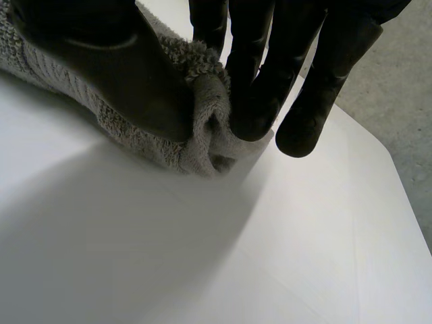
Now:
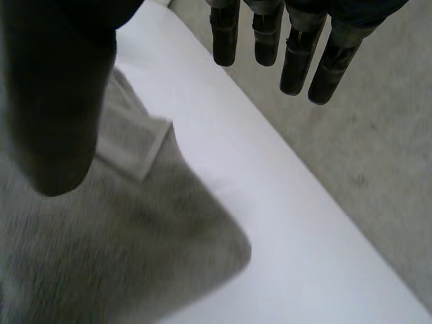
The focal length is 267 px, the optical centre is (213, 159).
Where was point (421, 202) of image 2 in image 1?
out of view
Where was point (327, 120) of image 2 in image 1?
out of view
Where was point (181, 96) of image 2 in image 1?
out of view
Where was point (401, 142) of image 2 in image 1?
out of view
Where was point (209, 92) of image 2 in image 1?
out of view
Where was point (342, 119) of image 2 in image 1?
out of view
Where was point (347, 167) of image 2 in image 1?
out of view
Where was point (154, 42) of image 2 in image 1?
out of view
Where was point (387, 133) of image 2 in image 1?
out of view
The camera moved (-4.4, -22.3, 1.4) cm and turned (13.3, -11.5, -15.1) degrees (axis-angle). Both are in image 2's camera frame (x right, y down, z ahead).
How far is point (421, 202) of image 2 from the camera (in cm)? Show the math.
Same point in image 1: out of view, so can't triangulate
Estimated depth ≈ 52.0 cm
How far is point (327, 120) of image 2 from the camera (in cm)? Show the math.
Same point in image 1: out of view, so can't triangulate
Estimated depth ≈ 61.3 cm
